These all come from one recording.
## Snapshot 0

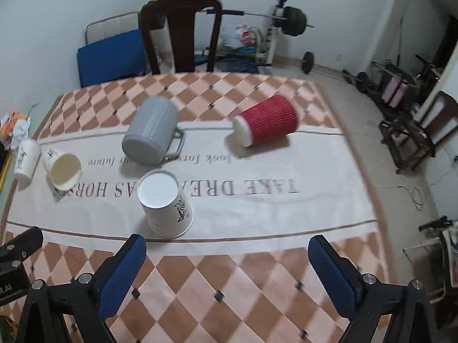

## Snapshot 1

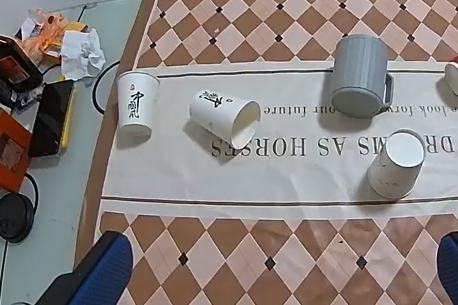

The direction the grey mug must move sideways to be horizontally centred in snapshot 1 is left.
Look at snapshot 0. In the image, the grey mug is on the left.
